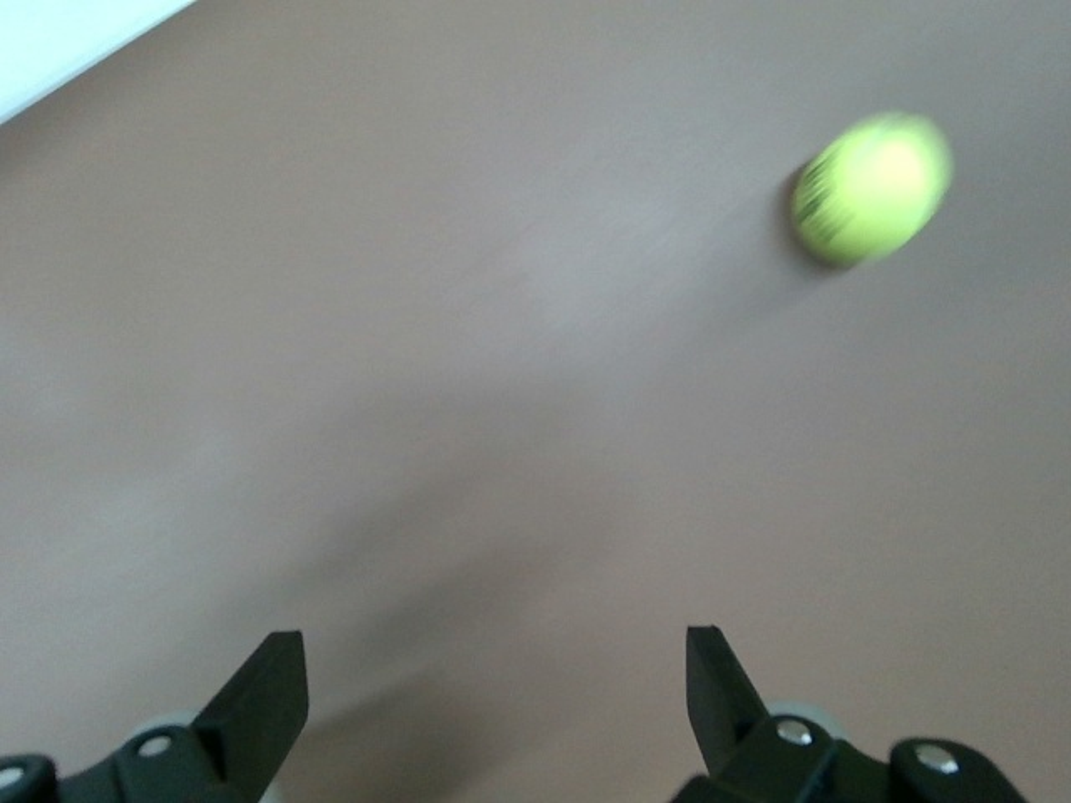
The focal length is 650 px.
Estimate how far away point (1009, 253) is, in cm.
39.8
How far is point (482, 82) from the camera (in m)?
0.37
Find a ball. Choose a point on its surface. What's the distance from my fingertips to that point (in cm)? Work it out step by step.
Where the fingertips would meet: pixel (496, 639), depth ≈ 16.4 cm
Ball: pixel (872, 188), depth ≈ 33.2 cm
Forward = object depth - fingertip depth = 33.2 - 16.4 = 16.8 cm
Right of the fingertips ≈ 18.3 cm
Down from the fingertips ≈ -17.1 cm
Straight-line distance = √(forward² + right² + down²) = √(16.8² + 18.3² + (-17.1)²) = 30.2 cm
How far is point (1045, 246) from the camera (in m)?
0.40
